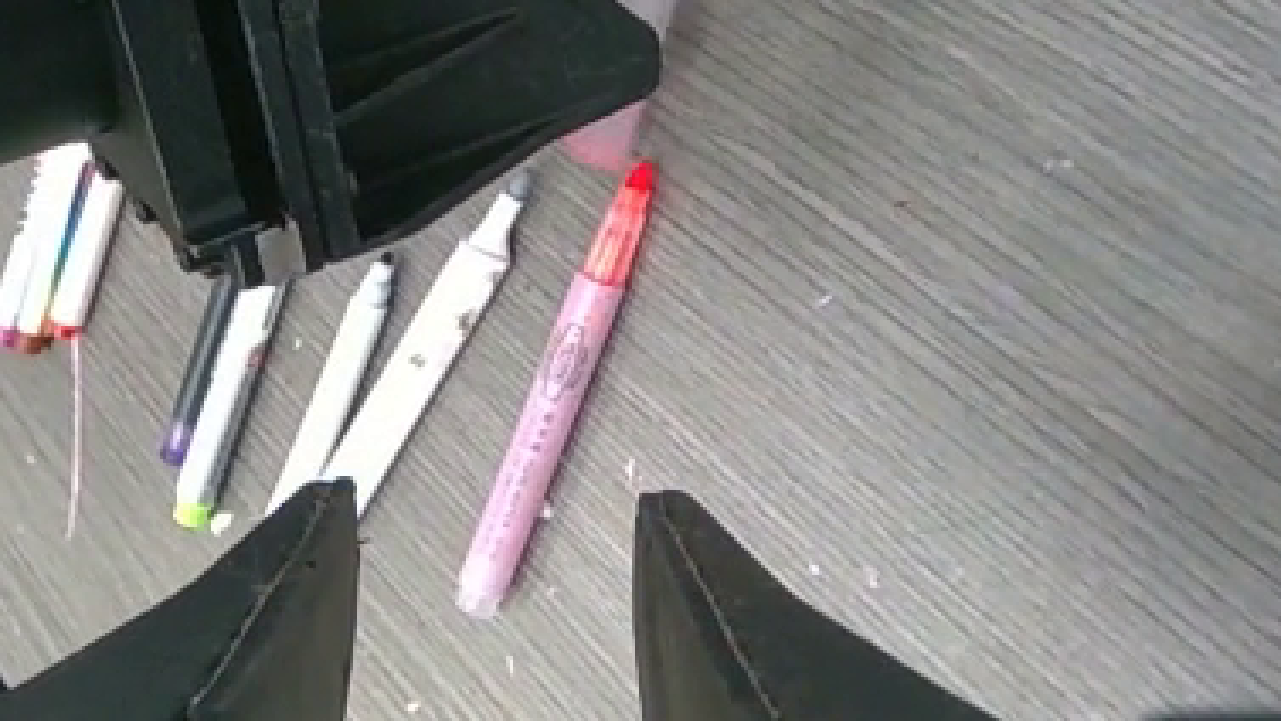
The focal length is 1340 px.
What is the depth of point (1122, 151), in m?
0.220
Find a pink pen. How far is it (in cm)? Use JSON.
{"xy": [603, 287], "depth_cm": 27.3}
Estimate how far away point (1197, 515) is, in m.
0.213
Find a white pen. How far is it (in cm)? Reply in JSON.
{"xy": [361, 331], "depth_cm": 32.0}
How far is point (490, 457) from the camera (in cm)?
30.4
